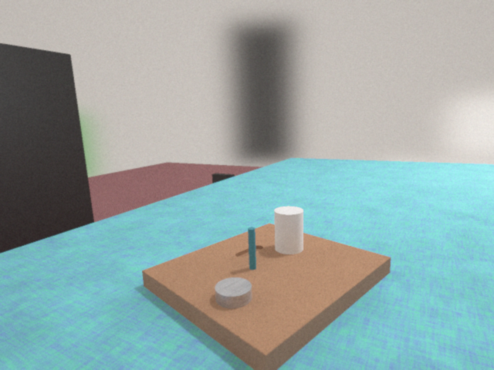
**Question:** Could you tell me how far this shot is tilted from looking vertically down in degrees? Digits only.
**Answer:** 78

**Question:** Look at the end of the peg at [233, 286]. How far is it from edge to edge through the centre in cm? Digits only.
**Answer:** 3.3

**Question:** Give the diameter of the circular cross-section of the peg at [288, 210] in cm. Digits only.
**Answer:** 3.5

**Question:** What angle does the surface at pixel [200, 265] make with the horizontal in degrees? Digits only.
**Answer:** 0

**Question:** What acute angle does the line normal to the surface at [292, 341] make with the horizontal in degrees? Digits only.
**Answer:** 0

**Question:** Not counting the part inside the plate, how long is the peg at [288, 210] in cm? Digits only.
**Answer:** 4.9

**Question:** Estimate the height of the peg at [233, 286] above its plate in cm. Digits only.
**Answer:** 1.2

